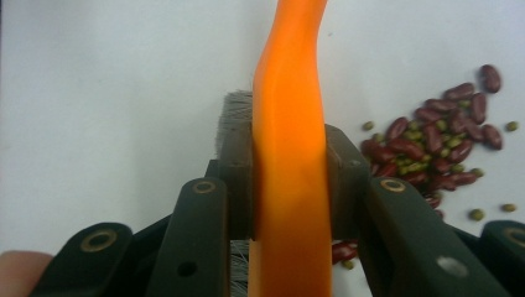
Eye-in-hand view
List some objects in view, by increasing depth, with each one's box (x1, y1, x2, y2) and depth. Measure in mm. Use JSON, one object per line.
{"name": "red kidney bean", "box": [332, 241, 357, 265], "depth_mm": 125}
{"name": "red kidney bean", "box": [451, 172, 478, 186], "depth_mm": 127}
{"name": "red kidney bean", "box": [427, 176, 456, 192], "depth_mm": 127}
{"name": "red kidney bean", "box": [431, 158, 451, 174], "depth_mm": 127}
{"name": "red kidney bean", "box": [401, 171, 428, 186], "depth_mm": 128}
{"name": "red kidney bean", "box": [448, 139, 473, 163], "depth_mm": 129}
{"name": "red kidney bean", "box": [374, 162, 397, 177], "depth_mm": 130}
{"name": "red kidney bean", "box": [482, 124, 503, 150], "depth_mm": 131}
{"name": "red kidney bean", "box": [386, 139, 425, 161], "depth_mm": 131}
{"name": "red kidney bean", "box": [422, 124, 443, 155], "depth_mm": 131}
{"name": "red kidney bean", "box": [370, 146, 396, 163], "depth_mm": 132}
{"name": "red kidney bean", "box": [464, 118, 484, 142], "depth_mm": 133}
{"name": "red kidney bean", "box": [448, 109, 466, 134], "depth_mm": 134}
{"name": "red kidney bean", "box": [471, 93, 487, 125], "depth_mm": 136}
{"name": "red kidney bean", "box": [425, 99, 458, 113], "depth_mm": 137}
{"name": "red kidney bean", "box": [415, 108, 442, 123], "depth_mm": 137}
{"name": "red kidney bean", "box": [385, 116, 409, 140], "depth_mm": 137}
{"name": "red kidney bean", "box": [480, 64, 501, 93], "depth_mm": 138}
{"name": "red kidney bean", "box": [443, 83, 474, 100], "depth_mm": 139}

